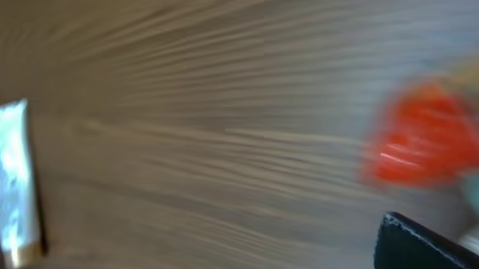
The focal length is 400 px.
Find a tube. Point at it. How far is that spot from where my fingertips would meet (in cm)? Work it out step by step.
Where the fingertips would meet: at (181, 233), depth ≈ 9.5 cm
Tube: at (4, 119), depth ≈ 55.8 cm
Forward = object depth − fingertip depth = 55.8 − 9.5 = 46.3 cm
Right of the fingertips ≈ -25.2 cm
Down from the fingertips ≈ 1.0 cm
Total distance = √(forward² + right² + down²) = √(46.3² + (-25.2)² + 1.0²) = 52.7 cm
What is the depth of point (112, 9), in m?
0.453
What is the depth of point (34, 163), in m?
0.553
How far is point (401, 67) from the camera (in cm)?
28.0
